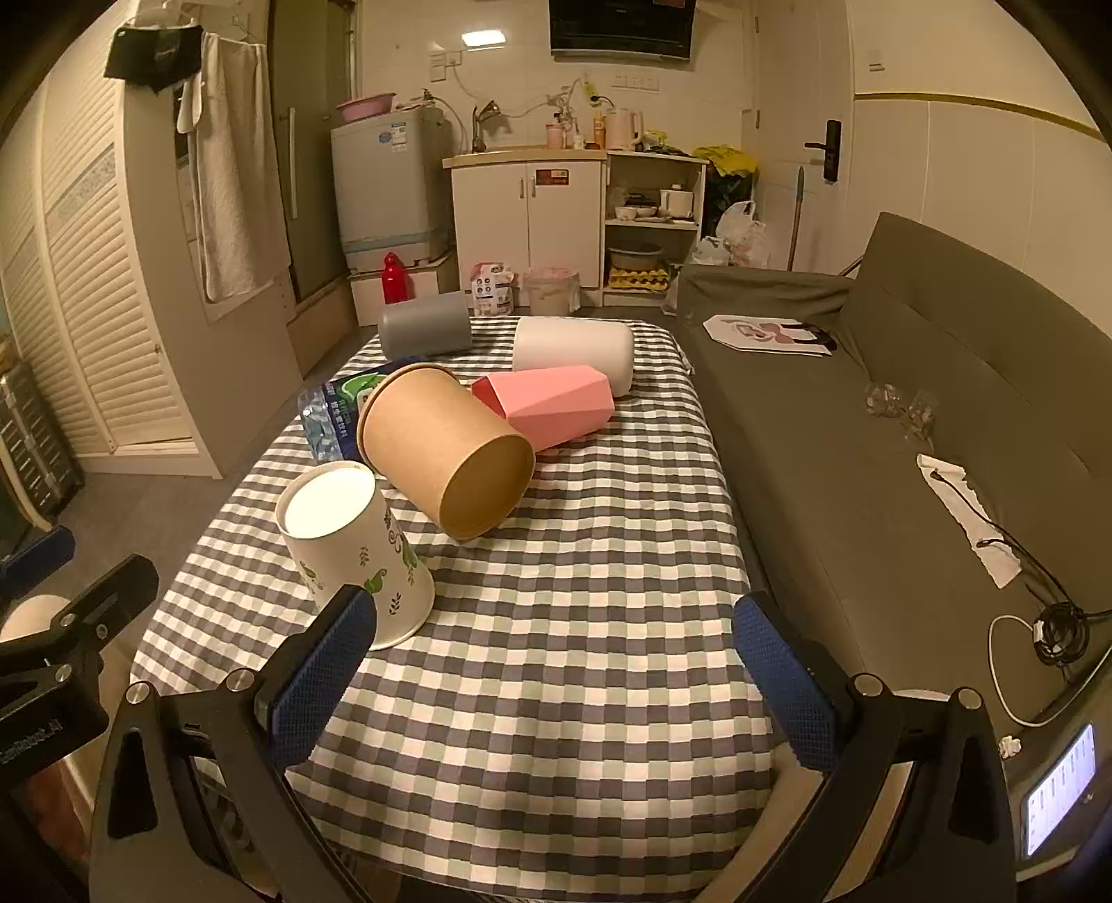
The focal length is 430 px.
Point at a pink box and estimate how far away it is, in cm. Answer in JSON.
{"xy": [554, 406], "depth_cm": 29.6}
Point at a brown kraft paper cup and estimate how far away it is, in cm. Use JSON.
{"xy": [426, 434], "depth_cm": 23.0}
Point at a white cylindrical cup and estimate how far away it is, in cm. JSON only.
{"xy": [341, 534], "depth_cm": 16.2}
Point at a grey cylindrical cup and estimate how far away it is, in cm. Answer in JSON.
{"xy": [434, 324], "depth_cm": 43.5}
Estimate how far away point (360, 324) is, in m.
1.97
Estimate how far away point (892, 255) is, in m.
0.76
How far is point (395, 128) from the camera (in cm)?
134.2
